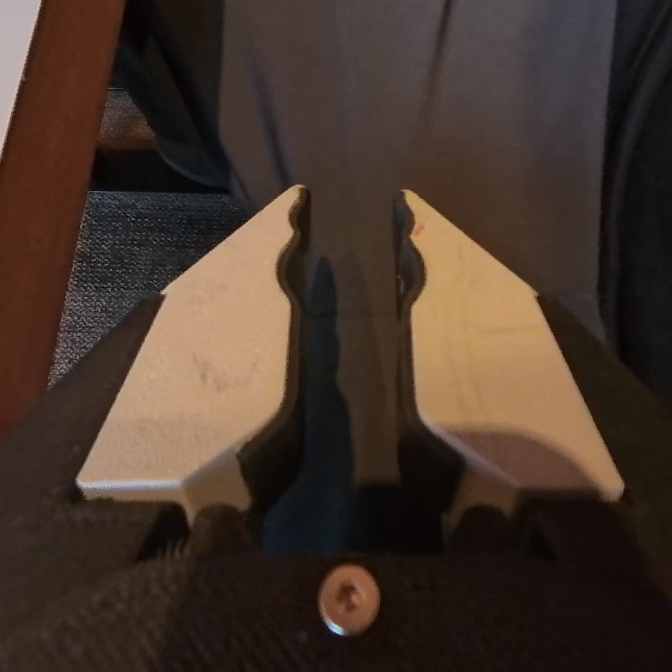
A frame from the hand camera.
From the viewpoint of this photo, the spot at pixel (4, 142) is 4.0 inches away.
From where the picture was taken, the spot at pixel (536, 25) is about 7.0 inches away.
The distance from the camera to the spot at pixel (164, 130) exceeds that to the spot at pixel (649, 31) by 1.8 inches.
The camera is separated from the spot at pixel (263, 583) by 2.2 inches.
Comparing how far the spot at pixel (106, 203) and the spot at pixel (363, 383) are from the camera, the nearer is the spot at pixel (363, 383).
The actual distance between the spot at pixel (106, 203) and the spot at pixel (4, 142) is close to 31.5 inches.
